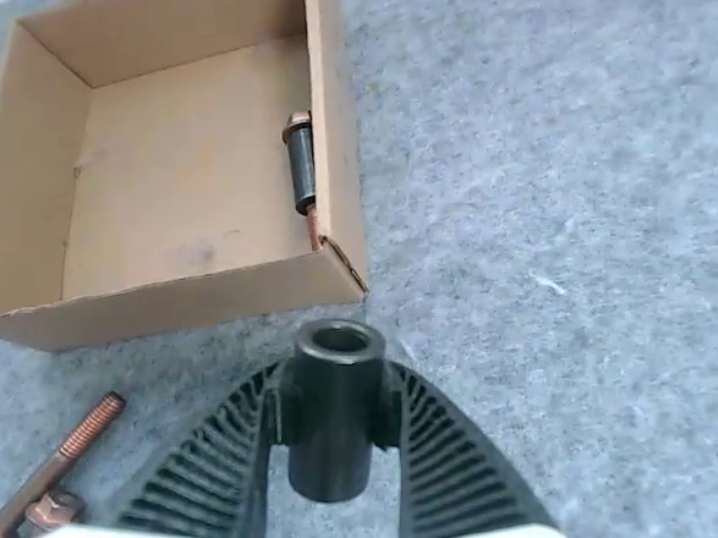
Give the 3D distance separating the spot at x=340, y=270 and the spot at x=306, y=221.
Roughly 2.1 inches in a straight line.
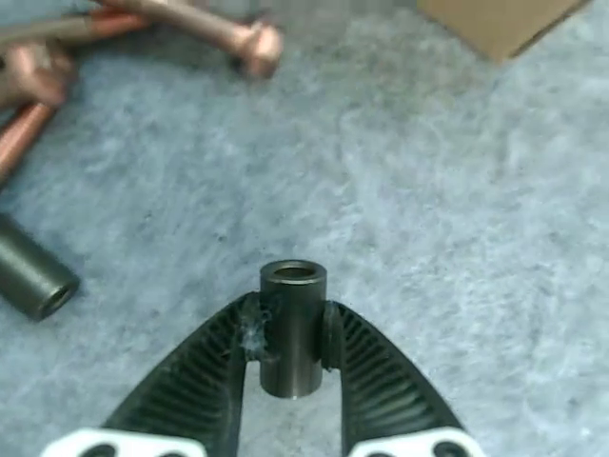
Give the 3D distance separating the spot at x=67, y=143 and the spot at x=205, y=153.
Roughly 1.7 inches in a straight line.
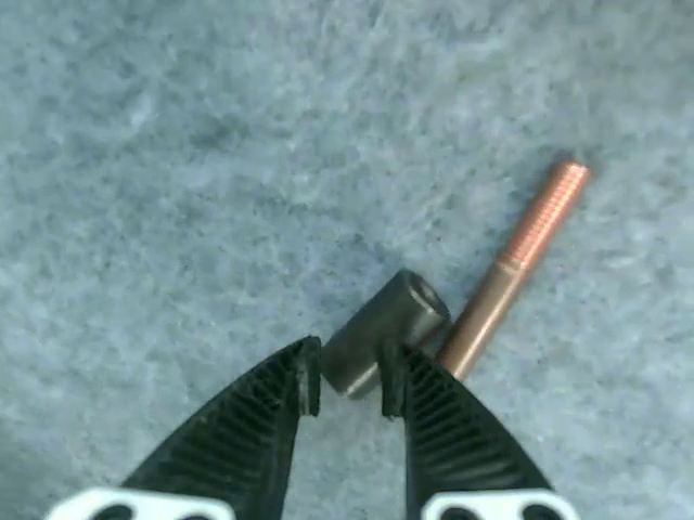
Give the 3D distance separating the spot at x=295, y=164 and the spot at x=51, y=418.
Roughly 4.4 inches in a straight line.
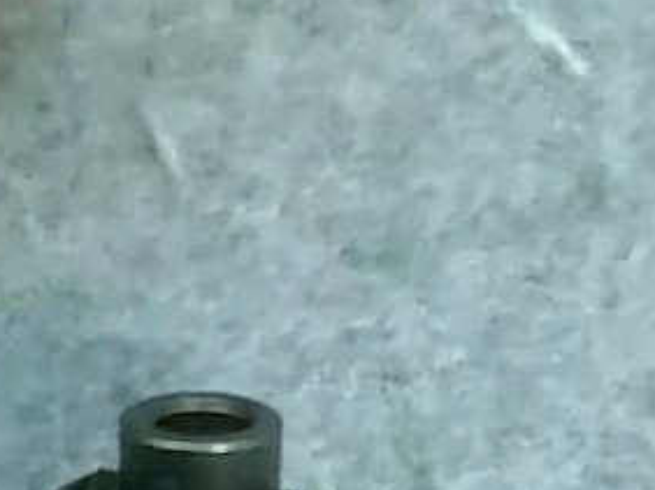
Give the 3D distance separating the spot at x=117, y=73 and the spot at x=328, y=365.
Roughly 2.1 inches in a straight line.
